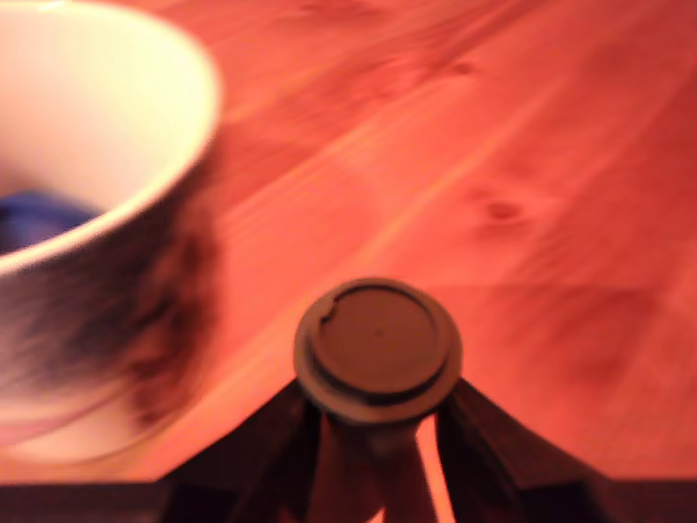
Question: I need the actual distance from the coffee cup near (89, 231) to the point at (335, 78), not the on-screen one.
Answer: About 201 millimeters

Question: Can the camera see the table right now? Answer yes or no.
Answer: Yes

